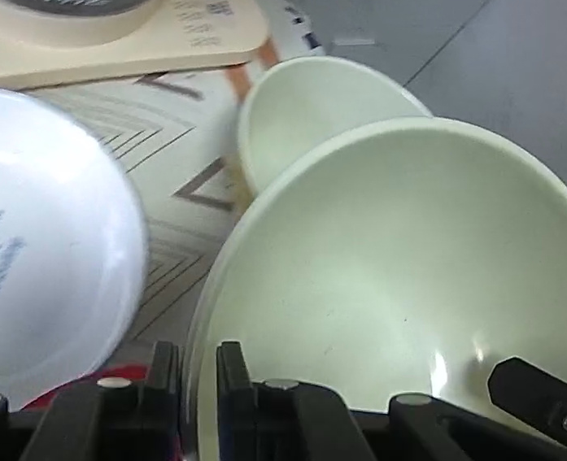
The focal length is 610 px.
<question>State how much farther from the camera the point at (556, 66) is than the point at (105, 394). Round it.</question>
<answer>77 cm</answer>
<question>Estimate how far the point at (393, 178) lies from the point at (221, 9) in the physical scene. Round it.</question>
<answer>28 cm</answer>
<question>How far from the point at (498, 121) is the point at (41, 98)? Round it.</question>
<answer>83 cm</answer>
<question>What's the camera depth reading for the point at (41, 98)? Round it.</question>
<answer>34 cm</answer>
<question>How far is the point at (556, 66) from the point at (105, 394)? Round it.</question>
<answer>94 cm</answer>
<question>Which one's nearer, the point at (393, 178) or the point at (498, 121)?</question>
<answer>The point at (393, 178)</answer>
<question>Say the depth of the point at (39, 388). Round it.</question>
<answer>27 cm</answer>
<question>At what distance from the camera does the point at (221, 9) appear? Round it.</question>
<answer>41 cm</answer>
